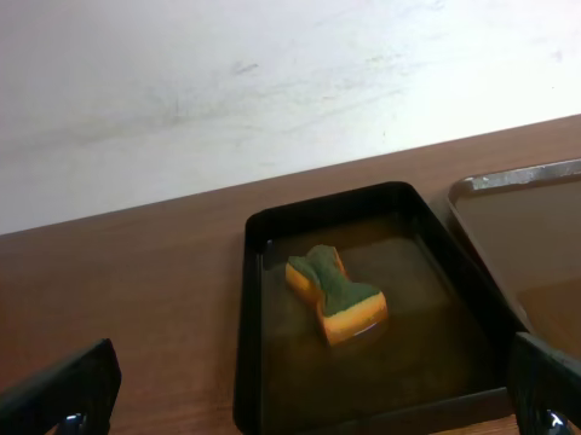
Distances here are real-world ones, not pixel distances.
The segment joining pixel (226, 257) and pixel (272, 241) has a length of 56 mm.
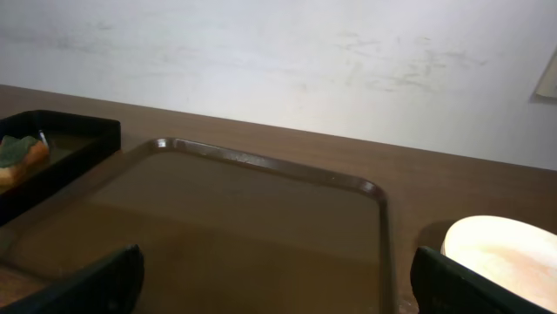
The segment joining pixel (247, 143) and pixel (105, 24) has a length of 413 mm.
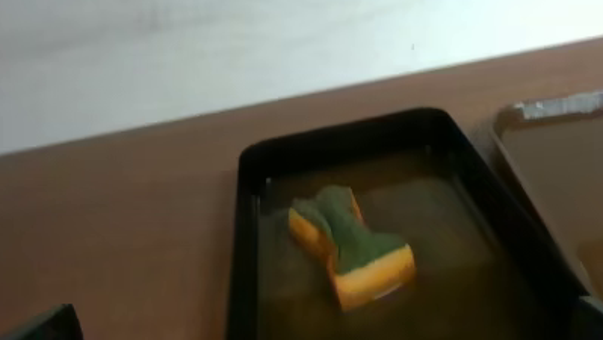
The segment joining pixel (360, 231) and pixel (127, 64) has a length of 391 mm.
